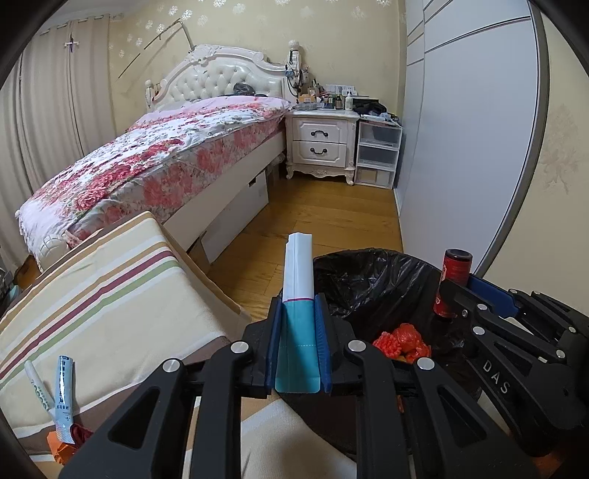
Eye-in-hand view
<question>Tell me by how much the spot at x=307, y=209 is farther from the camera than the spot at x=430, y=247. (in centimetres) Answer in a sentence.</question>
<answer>Relative to the camera, the spot at x=307, y=209 is deeper than the spot at x=430, y=247 by 72.5 centimetres.</answer>
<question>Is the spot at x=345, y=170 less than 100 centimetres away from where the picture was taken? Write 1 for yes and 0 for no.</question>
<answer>0</answer>
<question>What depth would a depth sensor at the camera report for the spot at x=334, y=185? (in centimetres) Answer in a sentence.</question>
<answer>Measured from the camera, the spot at x=334, y=185 is 169.6 centimetres away.</answer>
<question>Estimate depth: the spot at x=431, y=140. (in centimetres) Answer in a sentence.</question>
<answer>Measured from the camera, the spot at x=431, y=140 is 75.7 centimetres away.</answer>
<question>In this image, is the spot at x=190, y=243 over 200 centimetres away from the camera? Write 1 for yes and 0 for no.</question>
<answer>0</answer>
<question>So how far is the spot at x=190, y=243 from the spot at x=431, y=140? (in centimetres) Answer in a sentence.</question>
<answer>The distance of the spot at x=190, y=243 from the spot at x=431, y=140 is about 109.6 centimetres.</answer>
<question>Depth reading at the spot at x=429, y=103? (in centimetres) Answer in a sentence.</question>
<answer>The distance from the camera to the spot at x=429, y=103 is 75.0 centimetres.</answer>
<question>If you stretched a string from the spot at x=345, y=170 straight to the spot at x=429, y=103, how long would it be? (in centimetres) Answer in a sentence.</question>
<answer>The spot at x=429, y=103 lies at a distance from the spot at x=345, y=170 of about 90.7 centimetres.</answer>
